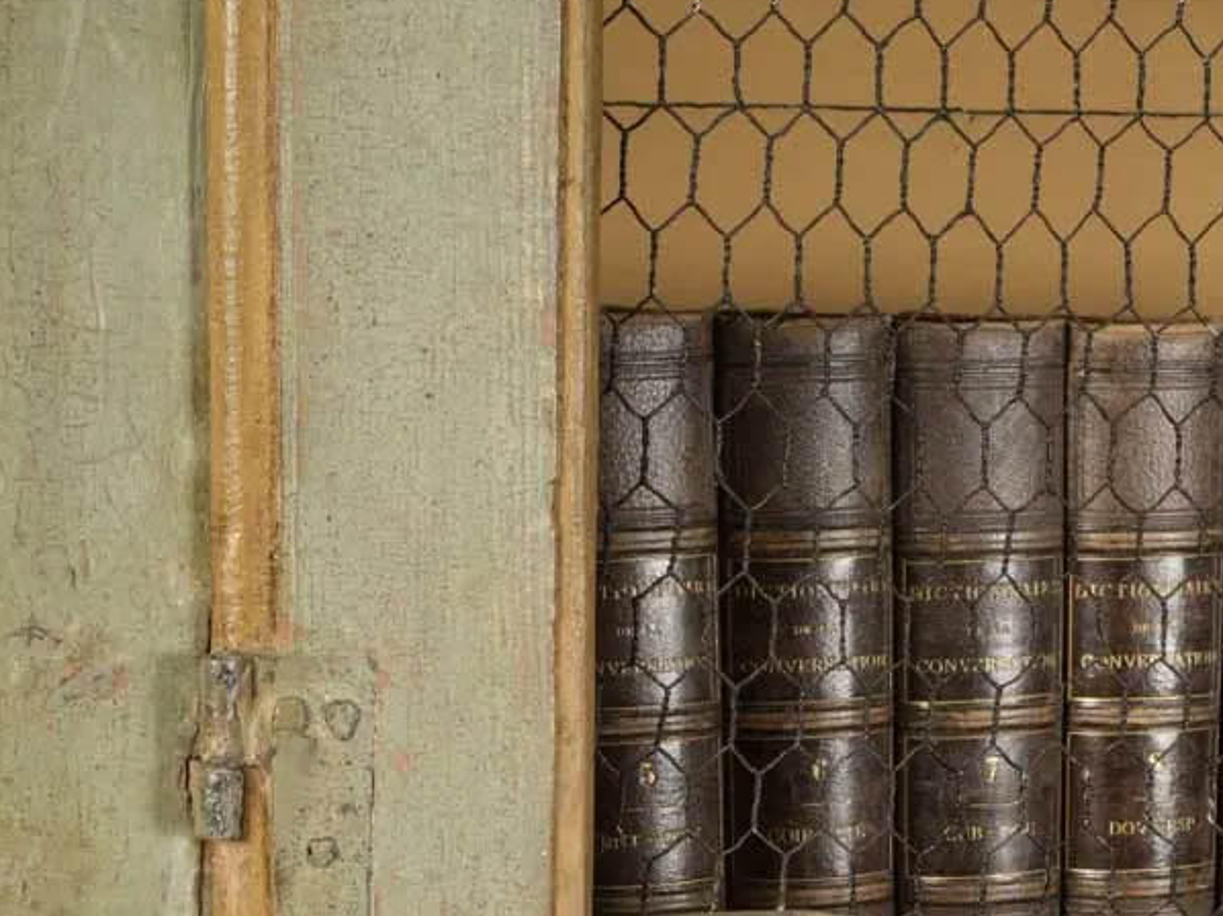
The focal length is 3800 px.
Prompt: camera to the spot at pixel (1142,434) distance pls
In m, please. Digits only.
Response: 1.167

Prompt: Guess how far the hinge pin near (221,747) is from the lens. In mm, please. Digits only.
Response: 1022

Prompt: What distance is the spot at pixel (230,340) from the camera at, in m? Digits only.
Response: 1.003

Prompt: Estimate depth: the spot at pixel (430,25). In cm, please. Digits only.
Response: 100.6

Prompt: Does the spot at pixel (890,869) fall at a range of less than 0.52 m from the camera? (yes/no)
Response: no

